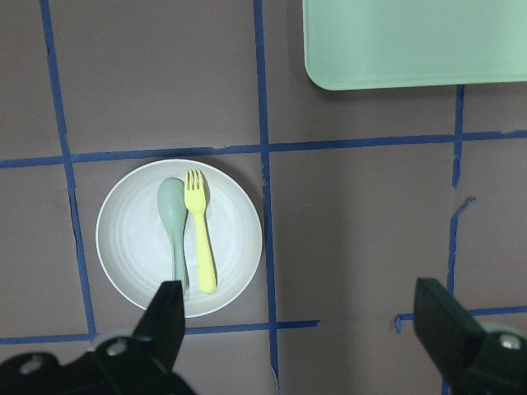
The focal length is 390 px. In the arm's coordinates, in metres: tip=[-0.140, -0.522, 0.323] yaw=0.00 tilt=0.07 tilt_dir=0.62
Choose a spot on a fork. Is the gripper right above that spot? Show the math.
Fork: pixel (194, 187)
Spot straight below the gripper: (271, 184)
Error right in the image ≈ -0.092 m
Error up in the image ≈ 0.001 m
Image right, in the arm's axes = (cos(yaw), sin(yaw)) = (cos(0.00), sin(0.00)) = (1.000, 0.000)
Image up, in the arm's axes = (-sin(yaw), cos(yaw)) = (0.000, 1.000)
Move = error right × image right + error up × image up = -0.092 × (1.000, 0.000) + 0.001 × (0.000, 1.000) = (-0.092, 0.001) m
New position = tip + move = (-0.140, -0.522) + (-0.092, 0.001) = (-0.232, -0.521) m
Length of the move = √((-0.092)² + 0.001²) = 0.092 m
Lined up (within 0.02 m)? 0.092 ≥ 0.02, so no
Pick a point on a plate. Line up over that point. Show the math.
Plate: pixel (134, 250)
Spot straight below the gripper: (271, 184)
Error right in the image ≈ -0.174 m
Error up in the image ≈ -0.080 m
Image right, in the arm's axes = (cos(yaw), sin(yaw)) = (cos(0.00), sin(0.00)) = (1.000, 0.000)
Image up, in the arm's axes = (-sin(yaw), cos(yaw)) = (0.000, 1.000)
Move = error right × image right + error up × image up = -0.174 × (1.000, 0.000) + (-0.080) × (0.000, 1.000) = (-0.174, -0.080) m
New position = tip + move = (-0.140, -0.522) + (-0.174, -0.080) = (-0.314, -0.602) m
Length of the move = √((-0.174)² + (-0.080)²) = 0.192 m
Already lined up (within 0.02 m)? 0.192 ≥ 0.02, so no
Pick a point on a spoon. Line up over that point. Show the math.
Spoon: pixel (170, 192)
Spot straight below the gripper: (271, 184)
Error right in the image ≈ -0.121 m
Error up in the image ≈ -0.006 m
Image right, in the arm's axes = (cos(yaw), sin(yaw)) = (cos(0.00), sin(0.00)) = (1.000, 0.000)
Image up, in the arm's axes = (-sin(yaw), cos(yaw)) = (0.000, 1.000)
Move = error right × image right + error up × image up = -0.121 × (1.000, 0.000) + (-0.006) × (0.000, 1.000) = (-0.121, -0.006) m
New position = tip + move = (-0.140, -0.522) + (-0.121, -0.006) = (-0.261, -0.528) m
Length of the move = √((-0.121)² + (-0.006)²) = 0.121 m
Already lined up (within 0.02 m)? 0.121 ≥ 0.02, so no
